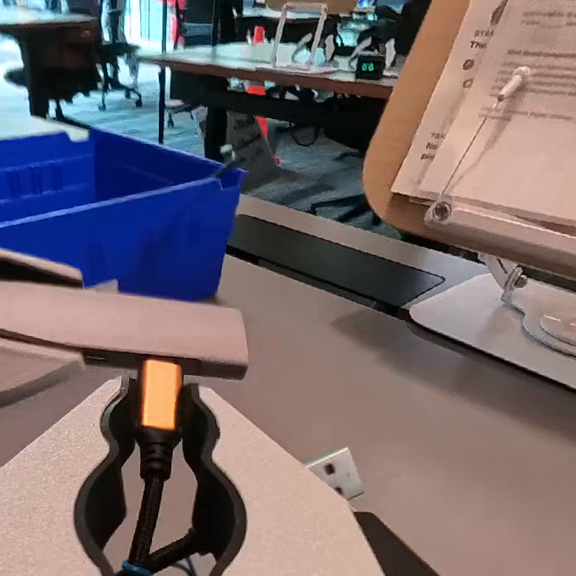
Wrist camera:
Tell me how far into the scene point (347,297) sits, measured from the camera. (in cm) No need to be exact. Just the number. 57
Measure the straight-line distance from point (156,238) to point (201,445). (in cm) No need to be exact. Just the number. 35
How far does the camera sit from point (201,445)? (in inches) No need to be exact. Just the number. 5
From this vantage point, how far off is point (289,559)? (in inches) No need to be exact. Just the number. 3
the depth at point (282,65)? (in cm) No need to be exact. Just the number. 218
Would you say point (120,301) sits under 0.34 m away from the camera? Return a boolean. true
